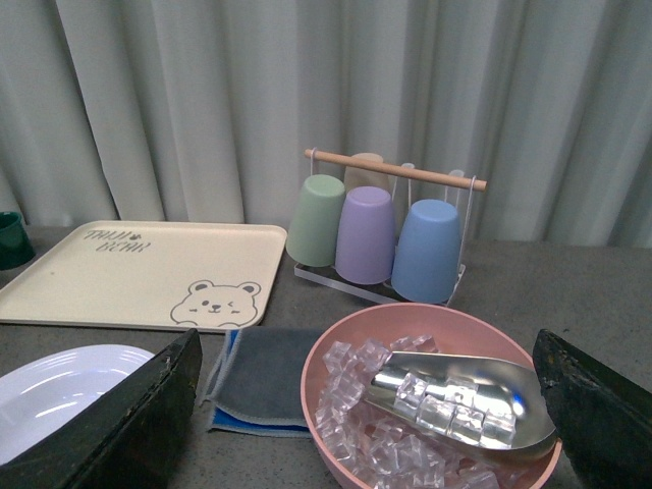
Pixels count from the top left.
fingertip plane to the pink bowl @ (458, 333):
22 centimetres
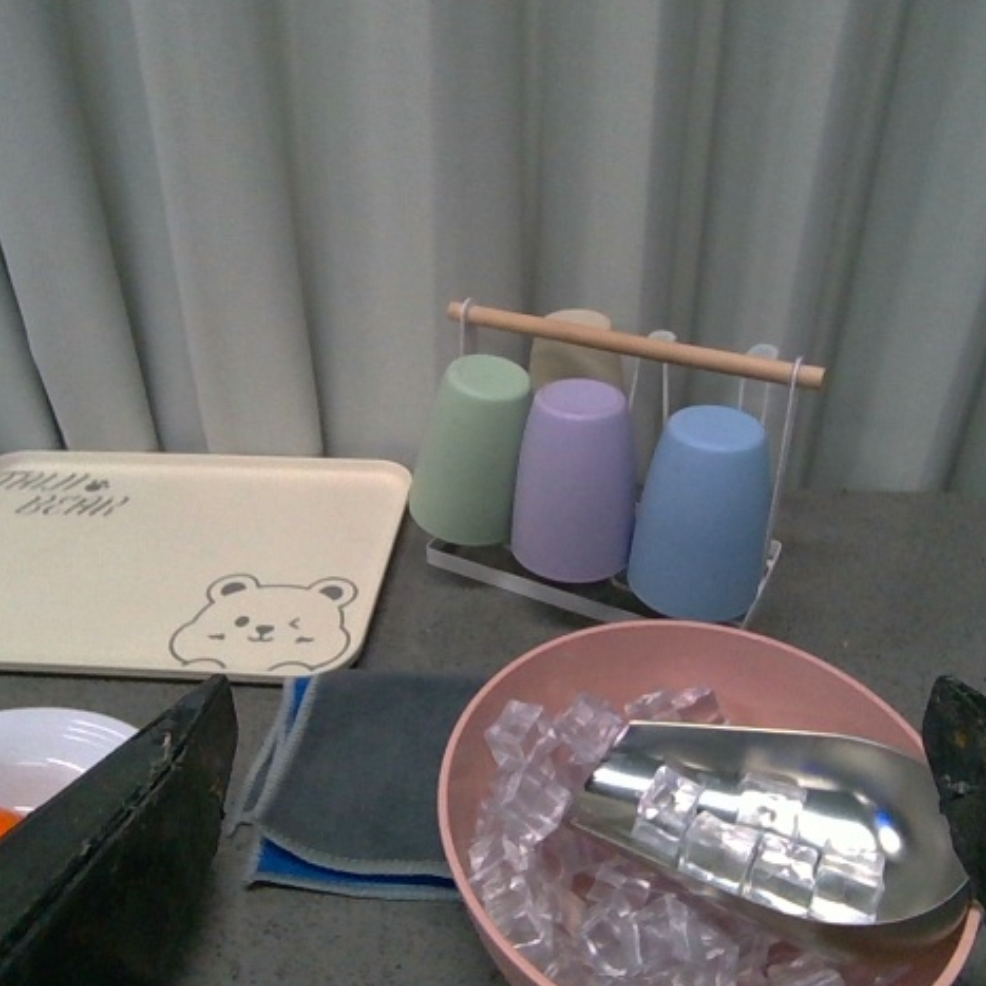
fingertip plane to the pink bowl @ (763, 680):
23 centimetres
